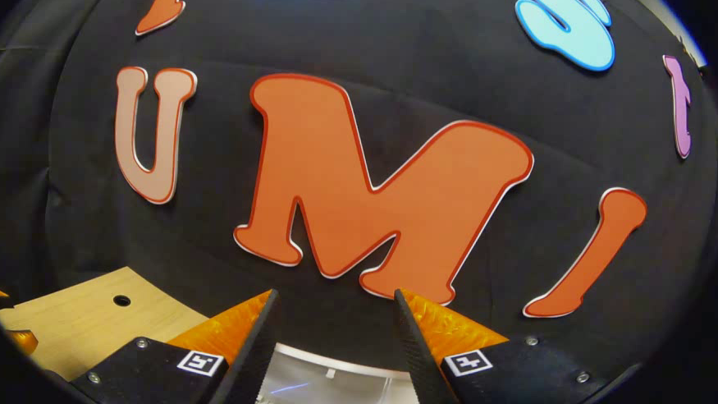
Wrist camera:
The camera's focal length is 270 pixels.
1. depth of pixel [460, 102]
I'd estimate 9.8 in.
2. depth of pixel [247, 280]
I'd estimate 16.0 in.
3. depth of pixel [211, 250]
I'd estimate 15.7 in.
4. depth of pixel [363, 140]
I'd estimate 10.5 in.
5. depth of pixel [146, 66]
I'd estimate 11.5 in.
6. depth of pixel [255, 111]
I'd estimate 11.3 in.
